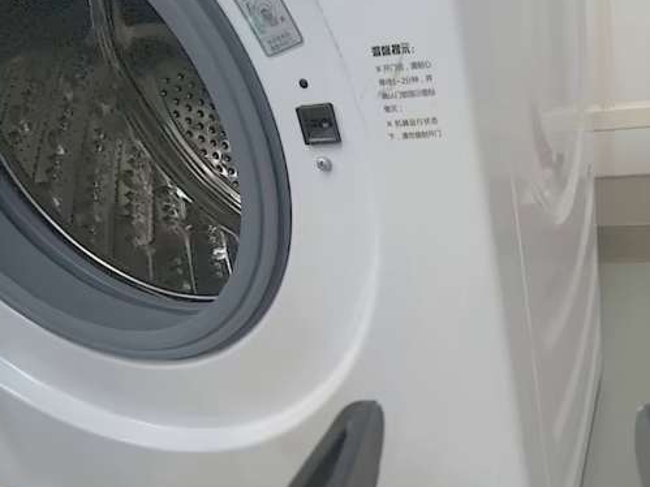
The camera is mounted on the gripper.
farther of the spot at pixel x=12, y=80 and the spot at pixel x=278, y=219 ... spot at pixel x=12, y=80
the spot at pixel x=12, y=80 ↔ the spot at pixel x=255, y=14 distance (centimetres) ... 31
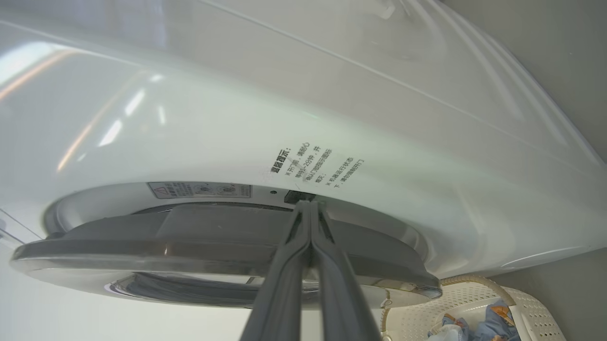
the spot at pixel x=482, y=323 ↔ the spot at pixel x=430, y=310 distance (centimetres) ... 9
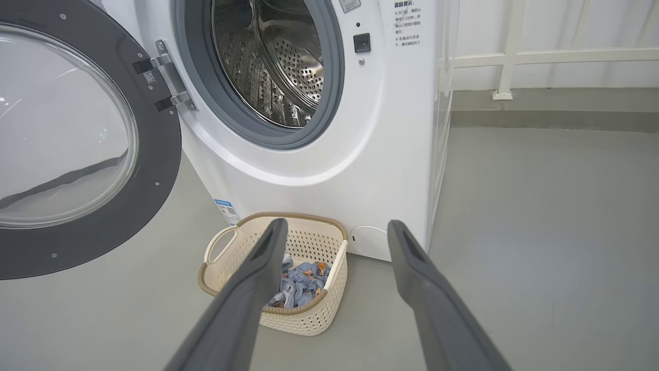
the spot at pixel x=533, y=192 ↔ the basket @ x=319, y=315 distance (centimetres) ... 63
